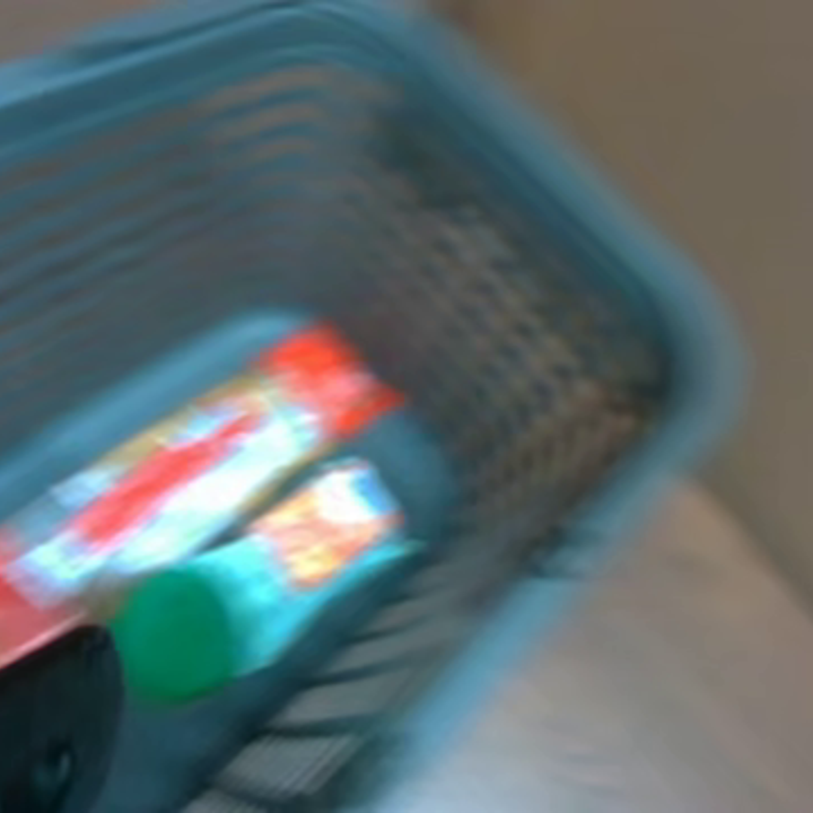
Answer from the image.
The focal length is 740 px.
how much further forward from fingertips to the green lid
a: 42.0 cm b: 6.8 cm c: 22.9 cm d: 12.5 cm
c
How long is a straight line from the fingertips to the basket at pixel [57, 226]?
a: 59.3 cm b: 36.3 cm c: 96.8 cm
b
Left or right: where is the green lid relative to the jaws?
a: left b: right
a
